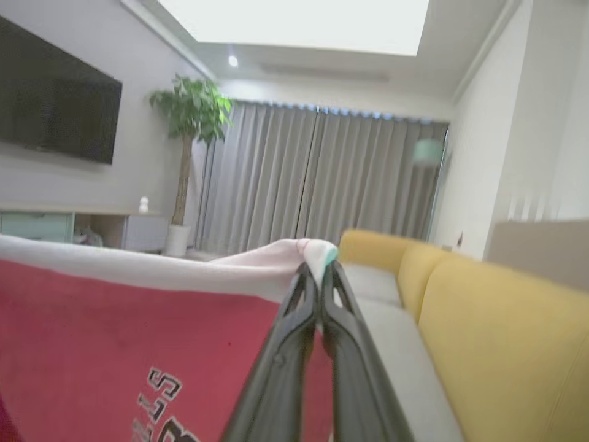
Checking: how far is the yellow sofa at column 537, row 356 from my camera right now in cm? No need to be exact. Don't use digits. forty-eight centimetres
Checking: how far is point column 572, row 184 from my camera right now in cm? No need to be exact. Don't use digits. one hundred thirty-six centimetres
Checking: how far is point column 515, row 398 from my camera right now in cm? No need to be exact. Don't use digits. fifty centimetres
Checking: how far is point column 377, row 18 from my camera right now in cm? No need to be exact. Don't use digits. two hundred thirty-three centimetres
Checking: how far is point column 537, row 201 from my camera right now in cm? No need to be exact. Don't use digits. one hundred fifty centimetres
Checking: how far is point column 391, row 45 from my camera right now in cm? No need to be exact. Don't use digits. two hundred sixty centimetres
